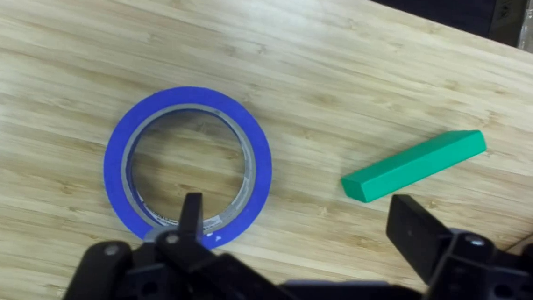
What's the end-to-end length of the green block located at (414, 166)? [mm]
I'd guess 95 millimetres.
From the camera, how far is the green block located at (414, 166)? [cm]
It's 22.1 centimetres away.
